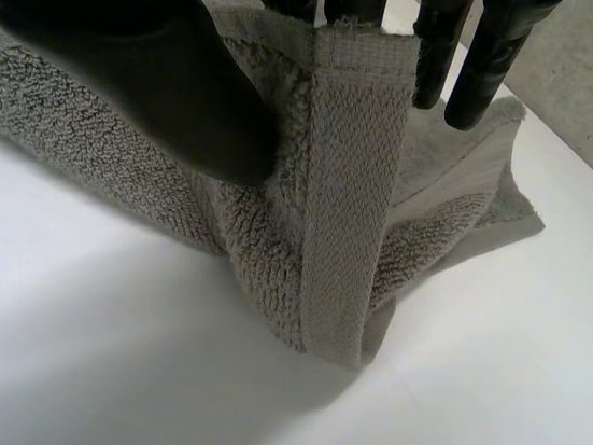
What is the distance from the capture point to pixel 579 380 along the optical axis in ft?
1.174

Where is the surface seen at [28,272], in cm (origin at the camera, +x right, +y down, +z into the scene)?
(-16.1, 3.0, 25.3)

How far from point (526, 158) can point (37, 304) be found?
0.532m

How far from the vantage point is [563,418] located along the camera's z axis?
333 mm

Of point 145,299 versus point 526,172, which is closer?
point 145,299

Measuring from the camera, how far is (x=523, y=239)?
0.430m

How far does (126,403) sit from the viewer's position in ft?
0.774

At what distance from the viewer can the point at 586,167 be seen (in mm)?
567

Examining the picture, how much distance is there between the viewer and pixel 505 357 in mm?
343

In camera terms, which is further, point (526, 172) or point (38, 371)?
point (526, 172)

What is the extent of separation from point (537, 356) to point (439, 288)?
101 mm

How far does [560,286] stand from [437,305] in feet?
0.518

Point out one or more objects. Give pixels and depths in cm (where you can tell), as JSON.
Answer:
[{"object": "grey terry-cloth towel", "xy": [324, 231]}, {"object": "white table", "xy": [119, 371], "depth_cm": 24.2}]

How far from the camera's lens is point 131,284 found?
0.269m

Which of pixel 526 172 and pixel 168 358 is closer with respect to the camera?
pixel 168 358

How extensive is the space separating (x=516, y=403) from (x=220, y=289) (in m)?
0.242

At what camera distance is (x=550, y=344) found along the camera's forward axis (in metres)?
0.368

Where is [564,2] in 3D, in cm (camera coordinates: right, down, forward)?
(36.5, -29.9, 56.5)
